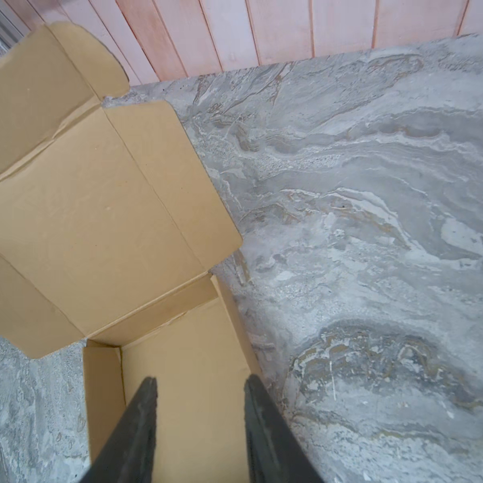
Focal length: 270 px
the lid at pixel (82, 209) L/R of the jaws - left
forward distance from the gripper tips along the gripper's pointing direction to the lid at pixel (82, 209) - 129 mm
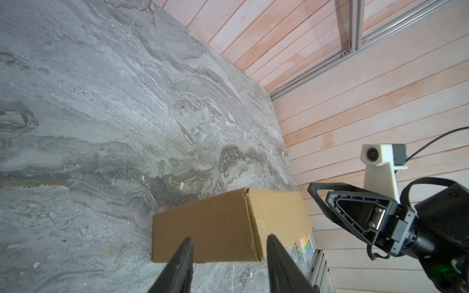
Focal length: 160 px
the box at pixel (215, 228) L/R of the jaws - left
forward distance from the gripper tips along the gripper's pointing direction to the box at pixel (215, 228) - 34 mm
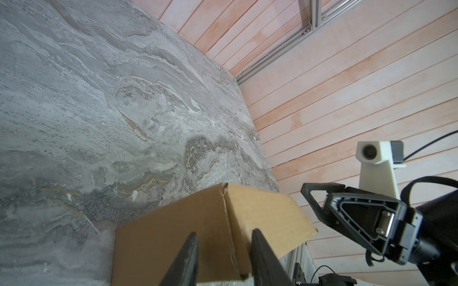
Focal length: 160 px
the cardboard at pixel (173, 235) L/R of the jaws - left
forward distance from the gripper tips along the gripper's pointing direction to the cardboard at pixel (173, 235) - 16 mm
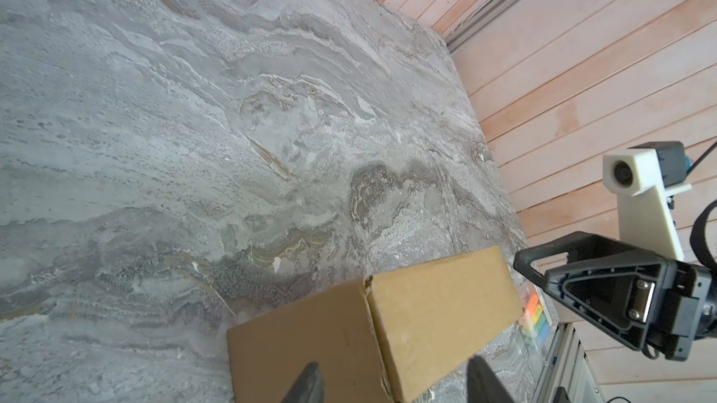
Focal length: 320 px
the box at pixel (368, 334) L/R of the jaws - left
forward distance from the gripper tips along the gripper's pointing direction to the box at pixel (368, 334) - 31 mm
